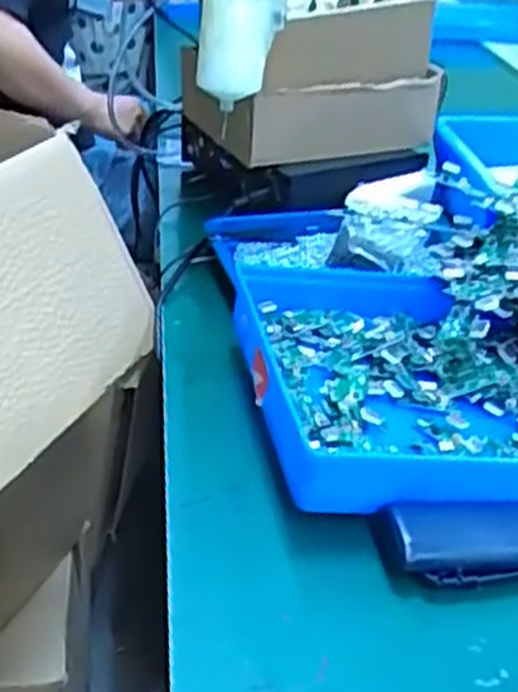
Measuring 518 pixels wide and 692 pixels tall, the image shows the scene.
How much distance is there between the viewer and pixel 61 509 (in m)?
0.983

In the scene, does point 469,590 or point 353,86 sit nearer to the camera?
point 469,590

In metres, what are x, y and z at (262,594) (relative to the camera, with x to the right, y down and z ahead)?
(0.003, 0.130, 0.442)

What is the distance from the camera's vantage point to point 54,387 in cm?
60.6

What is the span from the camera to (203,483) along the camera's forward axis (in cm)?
52.1

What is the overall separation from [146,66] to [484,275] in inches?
67.74

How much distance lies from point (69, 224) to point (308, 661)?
1.303 ft

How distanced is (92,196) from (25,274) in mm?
117

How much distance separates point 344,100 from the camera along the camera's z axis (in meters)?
0.859

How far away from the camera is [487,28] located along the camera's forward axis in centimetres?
183.6

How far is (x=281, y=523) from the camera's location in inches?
19.51

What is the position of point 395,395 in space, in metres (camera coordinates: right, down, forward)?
(0.088, 0.033, 0.578)

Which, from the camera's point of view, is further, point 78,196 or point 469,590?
point 78,196

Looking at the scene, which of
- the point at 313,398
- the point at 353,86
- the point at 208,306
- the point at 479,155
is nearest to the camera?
the point at 313,398

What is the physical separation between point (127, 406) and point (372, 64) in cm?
53.6

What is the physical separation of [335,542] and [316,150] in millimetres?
499

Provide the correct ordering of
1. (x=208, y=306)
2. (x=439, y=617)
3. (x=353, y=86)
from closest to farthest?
(x=439, y=617) < (x=208, y=306) < (x=353, y=86)

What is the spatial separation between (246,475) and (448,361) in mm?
178

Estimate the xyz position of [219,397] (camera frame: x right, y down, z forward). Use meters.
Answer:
(-0.028, 0.037, 0.607)

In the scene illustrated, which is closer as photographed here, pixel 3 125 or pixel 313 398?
pixel 313 398

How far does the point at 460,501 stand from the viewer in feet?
1.588

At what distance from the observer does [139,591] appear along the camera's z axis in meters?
1.364

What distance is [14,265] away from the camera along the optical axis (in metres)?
0.605
